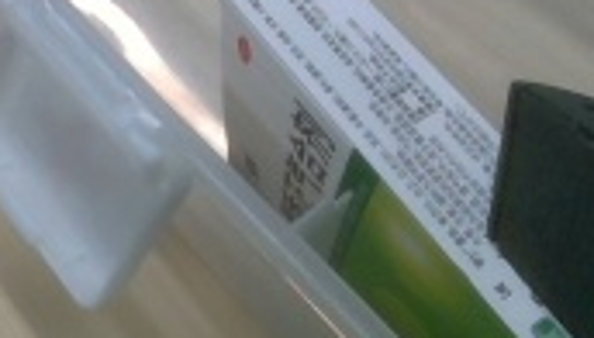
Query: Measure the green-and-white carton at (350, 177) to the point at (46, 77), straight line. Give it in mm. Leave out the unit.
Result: 77
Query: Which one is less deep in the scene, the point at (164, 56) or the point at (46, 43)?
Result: point at (46, 43)
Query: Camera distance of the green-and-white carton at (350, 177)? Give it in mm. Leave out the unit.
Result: 176
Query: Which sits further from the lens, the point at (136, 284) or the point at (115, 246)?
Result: point at (136, 284)
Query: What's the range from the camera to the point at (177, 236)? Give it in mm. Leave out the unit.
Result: 254
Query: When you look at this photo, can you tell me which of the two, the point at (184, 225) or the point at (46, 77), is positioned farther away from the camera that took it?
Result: point at (184, 225)
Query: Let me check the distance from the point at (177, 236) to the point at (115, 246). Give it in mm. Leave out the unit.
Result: 68
